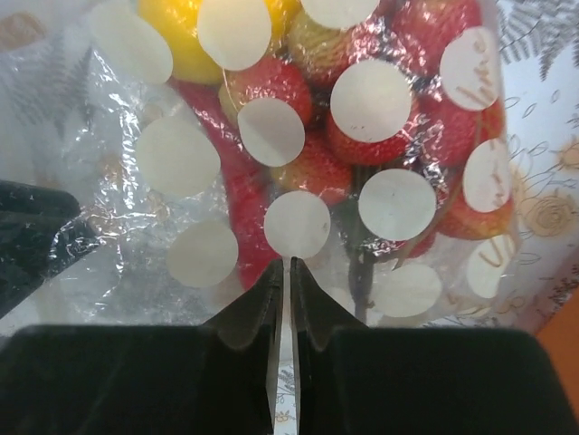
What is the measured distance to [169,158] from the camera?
143 mm

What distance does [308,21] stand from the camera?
12.6 centimetres

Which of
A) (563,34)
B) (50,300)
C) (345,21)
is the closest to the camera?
(345,21)

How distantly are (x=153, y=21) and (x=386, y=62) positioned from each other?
0.089 metres

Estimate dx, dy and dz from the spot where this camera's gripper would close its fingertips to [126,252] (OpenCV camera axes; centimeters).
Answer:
(-10.7, 0.1, 8.5)

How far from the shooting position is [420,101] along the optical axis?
0.426ft

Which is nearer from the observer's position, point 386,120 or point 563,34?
point 386,120

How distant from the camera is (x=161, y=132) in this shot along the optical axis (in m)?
0.142

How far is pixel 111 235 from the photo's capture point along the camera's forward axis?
0.231m

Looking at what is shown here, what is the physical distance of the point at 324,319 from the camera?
0.085 m

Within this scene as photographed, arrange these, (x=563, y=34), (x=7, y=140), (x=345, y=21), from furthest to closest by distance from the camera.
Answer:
(x=7, y=140) > (x=563, y=34) > (x=345, y=21)

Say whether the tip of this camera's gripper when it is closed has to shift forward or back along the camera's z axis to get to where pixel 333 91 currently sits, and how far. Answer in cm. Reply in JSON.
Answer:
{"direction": "back", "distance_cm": 2.0}

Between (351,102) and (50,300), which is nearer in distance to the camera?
(351,102)

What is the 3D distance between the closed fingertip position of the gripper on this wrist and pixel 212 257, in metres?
0.033

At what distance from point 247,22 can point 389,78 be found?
5.5 centimetres

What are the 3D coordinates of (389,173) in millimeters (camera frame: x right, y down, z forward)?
(39, -19, 138)

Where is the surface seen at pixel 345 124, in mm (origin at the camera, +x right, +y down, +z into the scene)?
(21, -36, 132)

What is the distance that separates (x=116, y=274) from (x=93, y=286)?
0.021 m

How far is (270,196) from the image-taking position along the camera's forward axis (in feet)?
0.474

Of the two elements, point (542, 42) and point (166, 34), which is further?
point (542, 42)

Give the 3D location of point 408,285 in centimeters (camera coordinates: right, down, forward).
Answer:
(5.0, 2.7, 14.8)

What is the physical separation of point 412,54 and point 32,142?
8.82 inches

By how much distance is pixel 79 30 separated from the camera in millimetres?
199

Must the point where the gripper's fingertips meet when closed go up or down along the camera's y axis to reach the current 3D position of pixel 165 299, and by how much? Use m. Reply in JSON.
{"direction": "down", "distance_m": 0.034}

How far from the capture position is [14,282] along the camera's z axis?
13.7 centimetres

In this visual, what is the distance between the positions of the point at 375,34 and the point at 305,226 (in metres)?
0.075

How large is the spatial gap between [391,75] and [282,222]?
0.068 m
